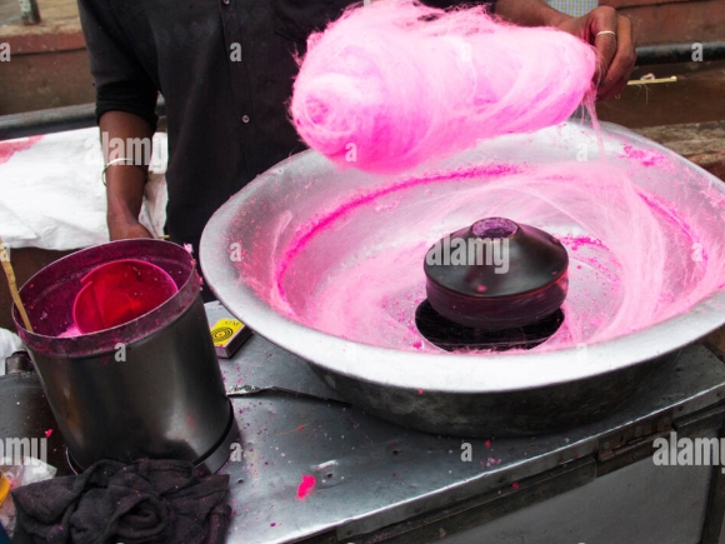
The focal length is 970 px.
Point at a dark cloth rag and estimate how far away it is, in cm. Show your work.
Position in the image: (128, 518)
Edges: (18, 523), (228, 523)
Size in the image = 228 - 18 = 210 px
Physical size: about 20.4 cm
Distance = focal length * physical size / size in the image = 970 * 20.4 / 210 = 94.2 cm
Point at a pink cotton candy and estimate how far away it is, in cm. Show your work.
Position in the image: (433, 84)
Edges: (293, 99), (595, 66)
Size in the image = sqrt((595 - 293)^2 + (99 - 66)^2) = 304 px
Physical size: about 34.9 cm
Distance = focal length * physical size / size in the image = 970 * 34.9 / 304 = 111.4 cm
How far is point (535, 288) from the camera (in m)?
1.08
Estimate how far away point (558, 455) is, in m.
1.08
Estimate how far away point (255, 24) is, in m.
1.50
